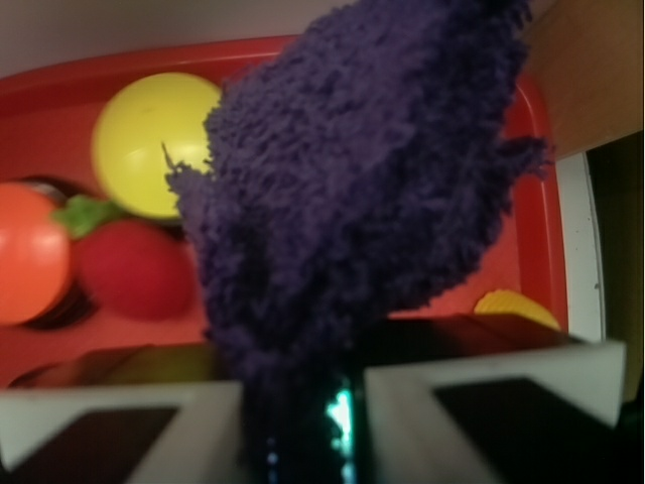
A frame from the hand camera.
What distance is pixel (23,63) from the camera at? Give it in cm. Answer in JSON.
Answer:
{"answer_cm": 17}
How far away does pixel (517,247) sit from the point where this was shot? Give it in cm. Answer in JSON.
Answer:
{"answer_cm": 18}
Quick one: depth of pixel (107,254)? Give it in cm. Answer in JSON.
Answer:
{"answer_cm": 14}
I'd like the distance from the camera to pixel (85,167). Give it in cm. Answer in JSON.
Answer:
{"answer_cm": 18}
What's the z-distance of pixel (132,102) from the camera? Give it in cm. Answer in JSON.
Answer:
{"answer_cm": 15}
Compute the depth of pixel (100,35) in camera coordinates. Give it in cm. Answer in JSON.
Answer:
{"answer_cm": 16}
